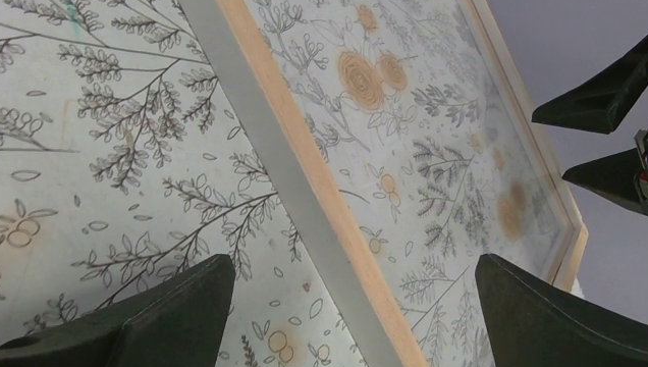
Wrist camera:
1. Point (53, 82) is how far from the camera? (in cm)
approx. 14.9 centimetres
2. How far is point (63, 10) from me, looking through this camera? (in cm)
approx. 15.9 centimetres
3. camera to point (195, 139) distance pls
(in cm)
approx. 17.7 centimetres
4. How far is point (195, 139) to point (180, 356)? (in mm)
approx. 93 millimetres
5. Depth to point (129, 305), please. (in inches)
approx. 3.9 inches
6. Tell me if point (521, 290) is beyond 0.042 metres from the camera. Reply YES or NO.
YES
